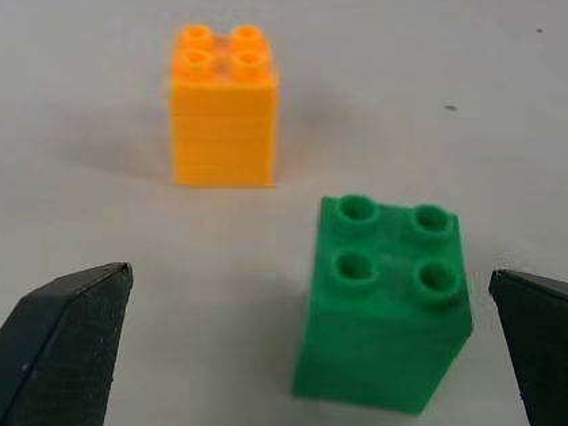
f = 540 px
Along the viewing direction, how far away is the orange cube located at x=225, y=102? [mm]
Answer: approximately 161 millimeters
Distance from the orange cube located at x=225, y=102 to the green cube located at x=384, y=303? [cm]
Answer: approximately 9 centimeters
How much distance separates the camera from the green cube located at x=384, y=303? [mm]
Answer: approximately 103 millimeters
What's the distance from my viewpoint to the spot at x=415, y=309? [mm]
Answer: approximately 102 millimeters
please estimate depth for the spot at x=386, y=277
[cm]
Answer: approximately 11 centimeters
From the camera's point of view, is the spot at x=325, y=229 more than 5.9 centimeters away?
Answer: yes
